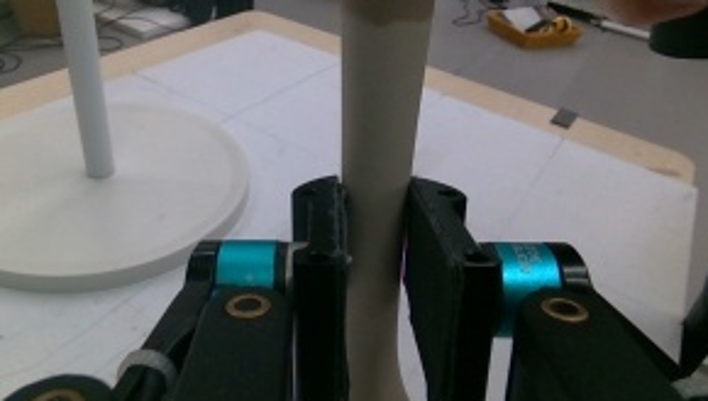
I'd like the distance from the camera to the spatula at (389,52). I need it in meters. 0.084 metres
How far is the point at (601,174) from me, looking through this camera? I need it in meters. 0.479 metres
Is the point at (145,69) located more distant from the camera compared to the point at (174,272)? yep
